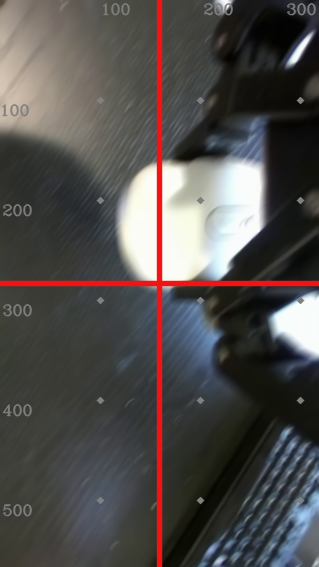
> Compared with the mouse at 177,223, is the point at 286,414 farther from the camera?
no
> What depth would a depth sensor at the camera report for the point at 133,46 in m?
That's 0.248m.
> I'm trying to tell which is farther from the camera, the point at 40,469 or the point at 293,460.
Looks like the point at 293,460.
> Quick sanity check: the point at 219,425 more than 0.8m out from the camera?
no
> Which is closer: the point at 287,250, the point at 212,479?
The point at 287,250 is nearer the lens.
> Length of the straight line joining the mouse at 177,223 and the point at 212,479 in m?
That's roughly 0.357m.
